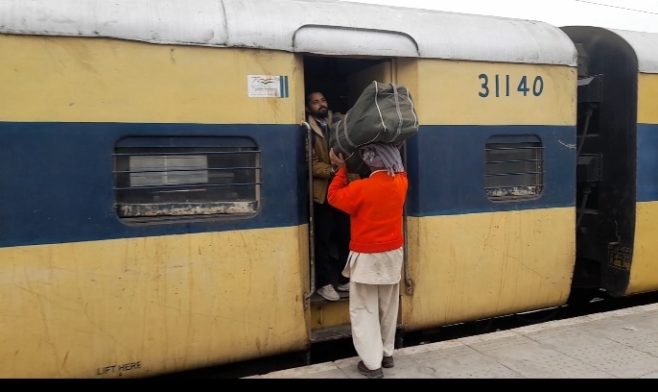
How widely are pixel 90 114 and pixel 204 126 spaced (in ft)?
2.08

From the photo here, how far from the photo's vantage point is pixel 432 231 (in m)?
3.81

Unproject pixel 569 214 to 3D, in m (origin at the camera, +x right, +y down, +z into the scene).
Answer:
(2.02, 0.16, 4.37)

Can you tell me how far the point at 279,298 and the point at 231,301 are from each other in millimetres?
324

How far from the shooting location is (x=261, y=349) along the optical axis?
3.41 meters

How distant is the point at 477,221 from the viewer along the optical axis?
3984 mm

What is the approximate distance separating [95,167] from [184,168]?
50 centimetres

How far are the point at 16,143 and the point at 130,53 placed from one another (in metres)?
0.78

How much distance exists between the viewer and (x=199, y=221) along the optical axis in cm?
319

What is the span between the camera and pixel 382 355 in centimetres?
324

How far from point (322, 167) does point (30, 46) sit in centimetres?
187

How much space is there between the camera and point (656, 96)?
454 centimetres

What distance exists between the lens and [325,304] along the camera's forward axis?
3748mm

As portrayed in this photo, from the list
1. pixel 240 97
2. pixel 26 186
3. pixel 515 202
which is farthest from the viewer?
pixel 515 202

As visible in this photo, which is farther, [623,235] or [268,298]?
[623,235]

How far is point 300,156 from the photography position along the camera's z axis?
3482 mm

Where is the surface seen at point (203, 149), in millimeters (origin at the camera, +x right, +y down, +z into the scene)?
(-774, -288, 3211)

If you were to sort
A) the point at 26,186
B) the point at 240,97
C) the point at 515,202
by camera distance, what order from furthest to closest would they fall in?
the point at 515,202 > the point at 240,97 > the point at 26,186

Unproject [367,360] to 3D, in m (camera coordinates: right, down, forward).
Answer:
(0.24, 1.01, 3.17)

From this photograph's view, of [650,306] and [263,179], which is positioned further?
[650,306]

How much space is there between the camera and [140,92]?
9.86ft

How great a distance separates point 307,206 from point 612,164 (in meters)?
2.94
